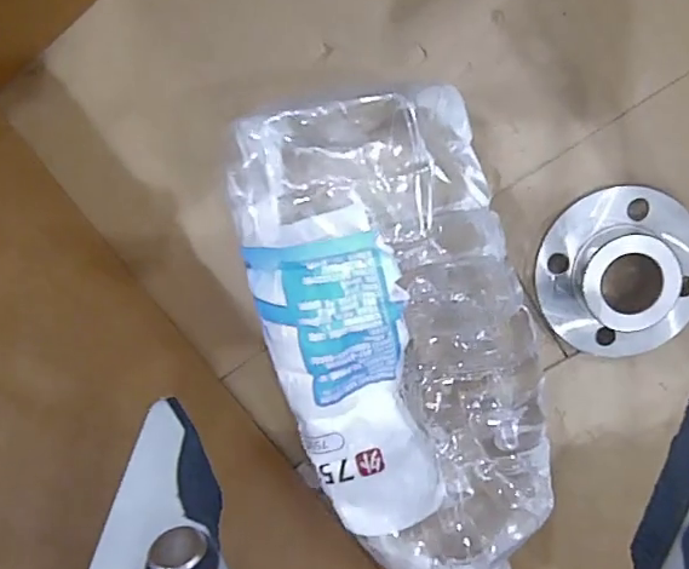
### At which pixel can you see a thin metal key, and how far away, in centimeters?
I can't tell, because I don't see any thin metal key.

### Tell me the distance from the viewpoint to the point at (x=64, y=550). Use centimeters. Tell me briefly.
The distance from the camera to the point at (x=64, y=550) is 14.0 cm.

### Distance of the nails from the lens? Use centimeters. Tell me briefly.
No nails in view, so I can't say.

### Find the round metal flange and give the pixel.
(x=624, y=281)

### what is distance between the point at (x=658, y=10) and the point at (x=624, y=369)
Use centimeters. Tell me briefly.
The distance separating the point at (x=658, y=10) and the point at (x=624, y=369) is roughly 11.8 cm.

